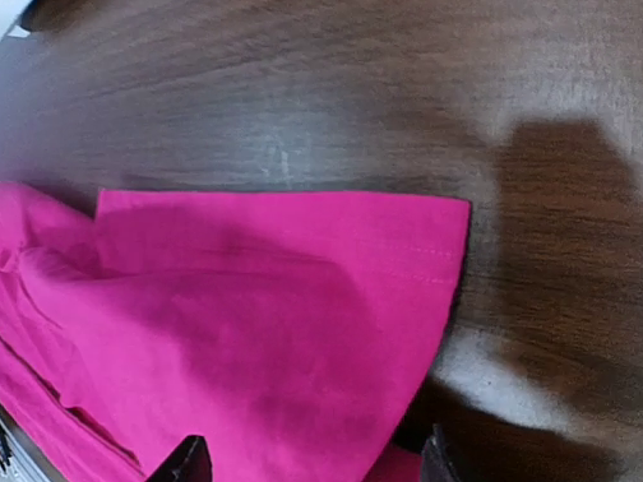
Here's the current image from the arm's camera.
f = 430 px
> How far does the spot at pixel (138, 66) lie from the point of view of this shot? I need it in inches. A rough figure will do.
7 in
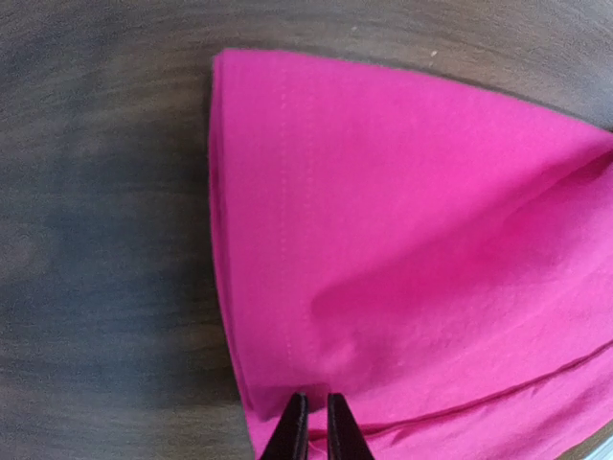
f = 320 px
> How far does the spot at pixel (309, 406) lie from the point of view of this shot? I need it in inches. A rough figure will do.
4 in
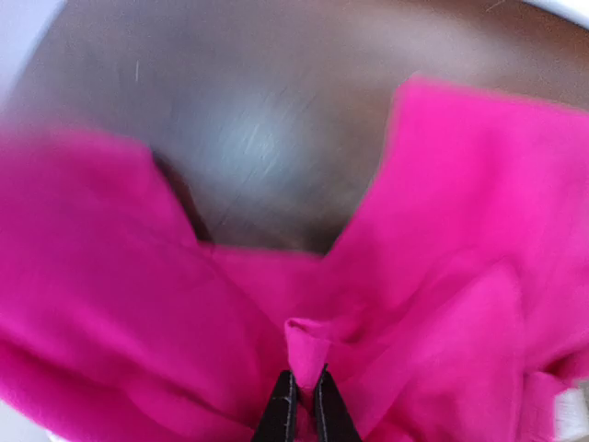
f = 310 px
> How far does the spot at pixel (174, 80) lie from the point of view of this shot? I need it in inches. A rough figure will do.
9 in
